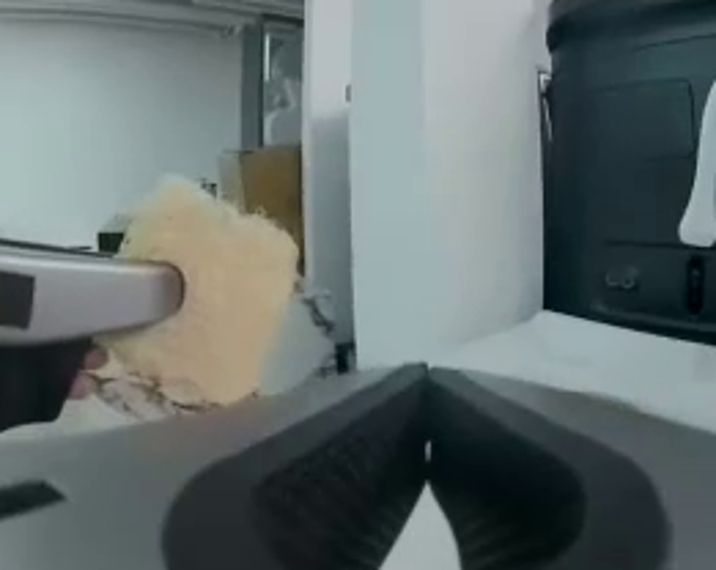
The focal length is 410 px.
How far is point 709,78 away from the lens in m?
0.401

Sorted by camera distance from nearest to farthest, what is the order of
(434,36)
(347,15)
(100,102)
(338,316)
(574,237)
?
1. (434,36)
2. (574,237)
3. (338,316)
4. (347,15)
5. (100,102)

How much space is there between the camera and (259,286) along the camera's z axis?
0.209 m

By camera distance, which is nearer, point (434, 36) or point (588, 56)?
point (434, 36)

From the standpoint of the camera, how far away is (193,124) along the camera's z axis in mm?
3359

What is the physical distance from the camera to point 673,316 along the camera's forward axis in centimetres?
52.5

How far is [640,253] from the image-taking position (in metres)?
0.549

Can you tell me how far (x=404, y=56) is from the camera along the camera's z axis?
0.495 meters

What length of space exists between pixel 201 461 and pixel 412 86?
0.514 m

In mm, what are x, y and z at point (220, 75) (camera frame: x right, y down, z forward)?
(-1289, -1787, 3352)

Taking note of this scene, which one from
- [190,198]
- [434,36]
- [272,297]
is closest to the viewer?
[190,198]

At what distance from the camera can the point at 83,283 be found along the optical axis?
0.508 ft

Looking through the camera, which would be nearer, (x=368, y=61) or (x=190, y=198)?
(x=190, y=198)

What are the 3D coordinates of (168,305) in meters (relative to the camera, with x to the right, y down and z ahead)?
(-0.083, 0.011, 0.184)

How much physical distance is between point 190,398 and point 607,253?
0.626m

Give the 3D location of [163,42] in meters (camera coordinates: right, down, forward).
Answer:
(-1.798, -1.990, 3.125)

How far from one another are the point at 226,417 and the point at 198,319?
0.117 metres

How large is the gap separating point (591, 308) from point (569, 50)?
0.455 meters

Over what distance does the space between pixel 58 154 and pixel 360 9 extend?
3.540 m

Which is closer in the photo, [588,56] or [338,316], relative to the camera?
[588,56]

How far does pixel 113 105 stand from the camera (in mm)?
3108

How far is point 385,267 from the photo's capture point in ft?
2.014

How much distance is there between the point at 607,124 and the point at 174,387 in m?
0.664
